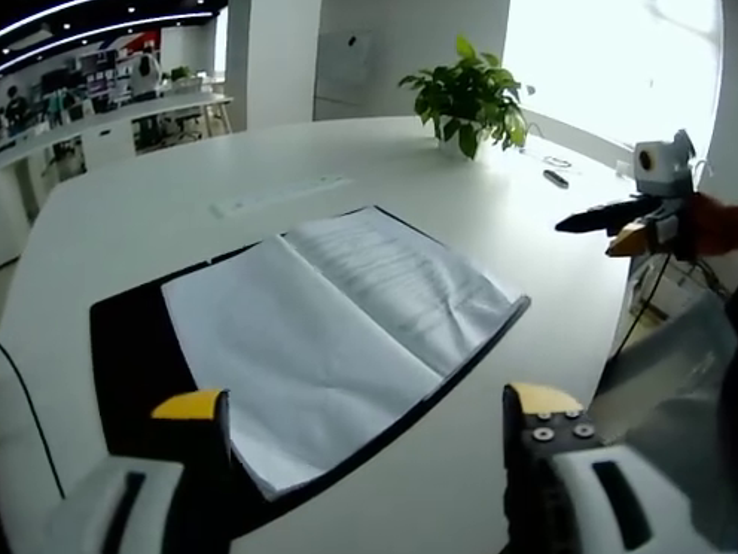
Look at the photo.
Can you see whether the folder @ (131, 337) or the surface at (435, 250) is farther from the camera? Comparing the folder @ (131, 337) with the surface at (435, 250), the object at greater depth is the surface at (435, 250).
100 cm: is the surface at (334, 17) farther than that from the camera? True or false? true
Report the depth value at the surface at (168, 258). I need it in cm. Relative to the camera, the surface at (168, 258) sits at a depth of 38.2 cm.
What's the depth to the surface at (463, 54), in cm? The surface at (463, 54) is at a depth of 75.4 cm.
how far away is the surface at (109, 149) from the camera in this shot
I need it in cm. The surface at (109, 149) has a depth from the camera of 147.0 cm.
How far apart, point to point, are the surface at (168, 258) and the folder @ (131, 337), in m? The actual distance between the surface at (168, 258) and the folder @ (131, 337) is close to 0.149 m.
